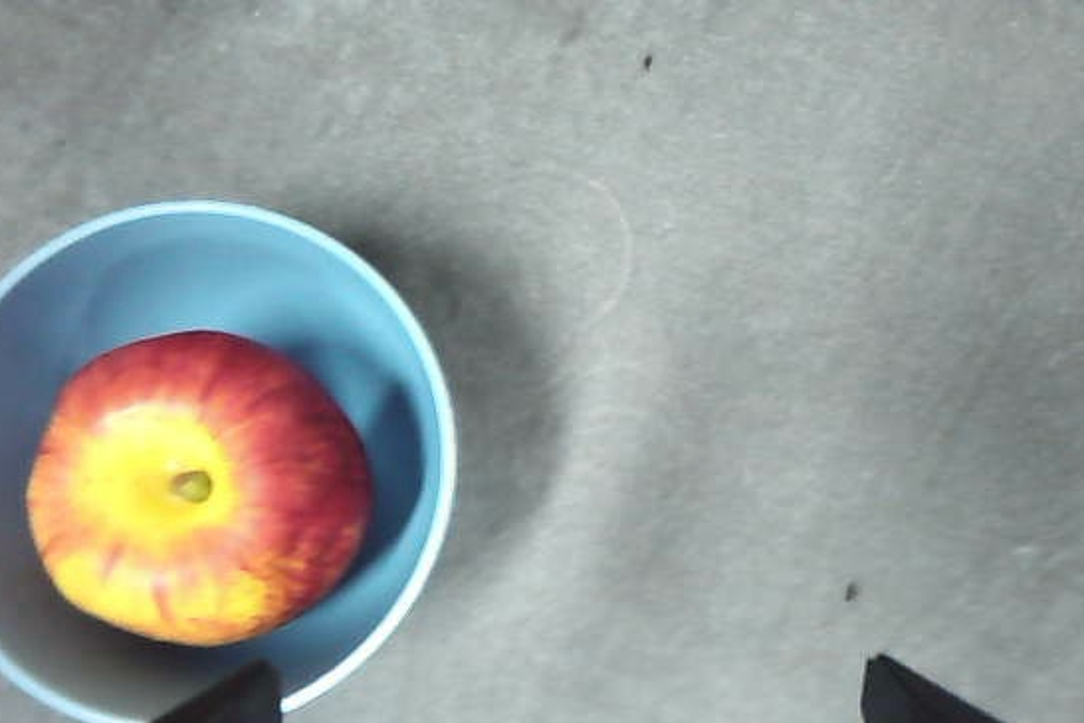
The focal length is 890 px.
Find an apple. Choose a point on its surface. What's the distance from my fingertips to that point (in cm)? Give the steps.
Where the fingertips would meet: at (579, 687), depth ≈ 12.3 cm
Apple: at (197, 500), depth ≈ 19.2 cm
Ahead = object depth - fingertip depth = 19.2 - 12.3 = 6.9 cm
Right of the fingertips ≈ -8.1 cm
Down from the fingertips ≈ -2.4 cm
Straight-line distance = √(ahead² + right² + down²) = √(6.9² + (-8.1)² + (-2.4)²) = 10.9 cm
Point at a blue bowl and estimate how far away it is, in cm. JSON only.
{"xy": [175, 266], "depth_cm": 22.6}
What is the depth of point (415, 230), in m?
0.264
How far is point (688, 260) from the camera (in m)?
0.261
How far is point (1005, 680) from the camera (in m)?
0.246
